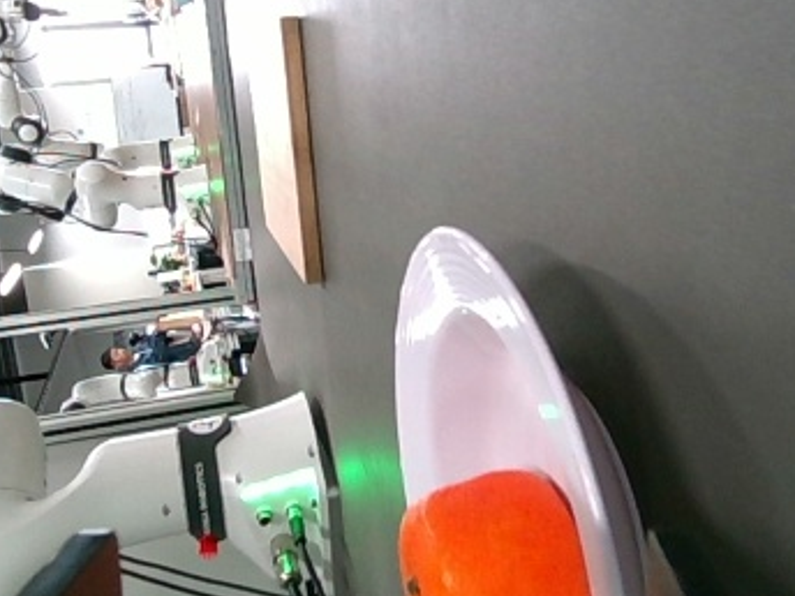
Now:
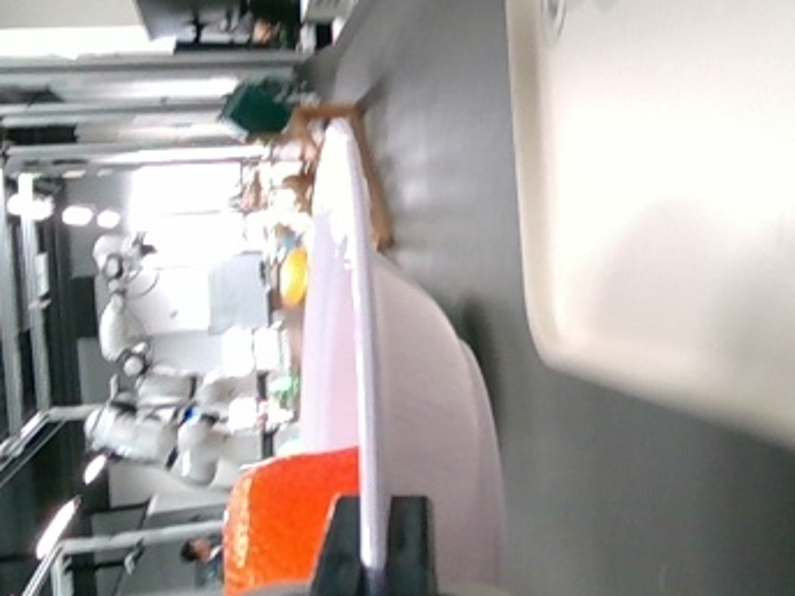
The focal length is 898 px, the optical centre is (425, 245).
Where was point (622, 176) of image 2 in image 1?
out of view
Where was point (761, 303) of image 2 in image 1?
out of view
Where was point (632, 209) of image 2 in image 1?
out of view
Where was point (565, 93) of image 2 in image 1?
out of view
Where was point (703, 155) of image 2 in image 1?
out of view
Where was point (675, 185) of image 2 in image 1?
out of view
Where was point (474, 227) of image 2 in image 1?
out of view
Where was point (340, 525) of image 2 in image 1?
on the gripper
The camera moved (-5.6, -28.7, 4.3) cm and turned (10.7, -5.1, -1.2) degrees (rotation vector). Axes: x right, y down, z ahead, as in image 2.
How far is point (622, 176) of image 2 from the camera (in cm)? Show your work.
Match in image 1: out of view, so can't triangulate
Estimated depth ≈ 35.9 cm
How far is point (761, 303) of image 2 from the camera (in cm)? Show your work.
Match in image 1: out of view, so can't triangulate
Estimated depth ≈ 26.5 cm
